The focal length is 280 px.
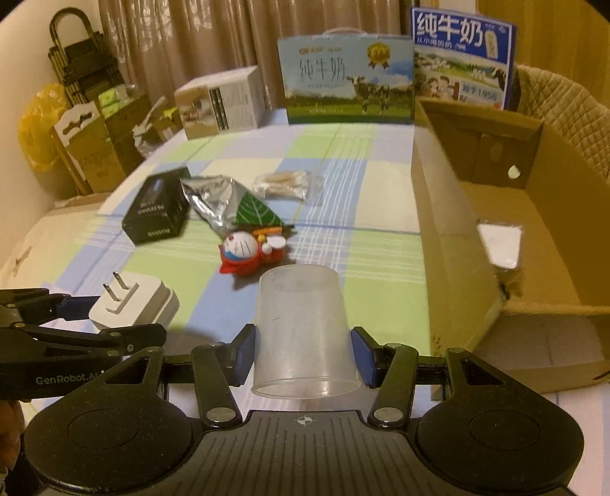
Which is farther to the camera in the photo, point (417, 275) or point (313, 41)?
point (313, 41)

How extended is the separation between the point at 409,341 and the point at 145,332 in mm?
204

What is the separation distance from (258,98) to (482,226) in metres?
0.550

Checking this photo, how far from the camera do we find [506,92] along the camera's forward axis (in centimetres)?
36.5

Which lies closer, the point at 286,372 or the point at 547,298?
the point at 286,372

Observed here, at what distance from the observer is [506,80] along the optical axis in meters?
0.348

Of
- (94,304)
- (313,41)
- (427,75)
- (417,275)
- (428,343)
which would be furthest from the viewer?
(427,75)

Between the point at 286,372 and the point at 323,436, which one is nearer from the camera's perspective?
the point at 323,436

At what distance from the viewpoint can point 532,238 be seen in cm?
28.7

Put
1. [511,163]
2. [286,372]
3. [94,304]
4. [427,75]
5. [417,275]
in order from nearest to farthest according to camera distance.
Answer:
[286,372] → [94,304] → [417,275] → [511,163] → [427,75]

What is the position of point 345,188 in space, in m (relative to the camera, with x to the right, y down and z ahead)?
(0.058, -0.105, 0.390)

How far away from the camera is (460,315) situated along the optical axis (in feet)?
0.484

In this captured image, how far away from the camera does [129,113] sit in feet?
3.177

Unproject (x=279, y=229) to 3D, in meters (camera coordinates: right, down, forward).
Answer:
(-0.026, -0.036, 0.301)

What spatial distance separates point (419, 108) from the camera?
0.916ft

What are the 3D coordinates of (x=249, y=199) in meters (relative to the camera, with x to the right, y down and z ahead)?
(-0.066, -0.076, 0.331)

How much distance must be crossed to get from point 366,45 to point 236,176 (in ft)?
1.171

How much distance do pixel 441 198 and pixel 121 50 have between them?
2.066 m

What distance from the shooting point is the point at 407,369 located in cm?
7.7

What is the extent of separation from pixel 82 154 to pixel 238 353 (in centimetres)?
135.6

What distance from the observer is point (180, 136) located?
0.630 meters

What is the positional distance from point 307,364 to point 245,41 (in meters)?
1.529

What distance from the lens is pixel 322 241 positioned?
32.3 centimetres
